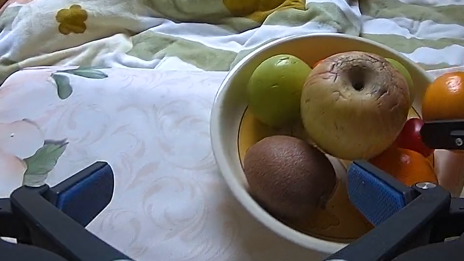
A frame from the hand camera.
**Calling sorted(objects, key=lambda o: o.y) on pixel coordinates with y pointing down, which is last, the fuzzy brown kiwi or the green apple?**
The fuzzy brown kiwi

**Plotting raw top-origin pixel (x, y) centers on a standard y-up chart, which point sits nearer the chart's top, the green apple or the fuzzy brown kiwi?**
The fuzzy brown kiwi

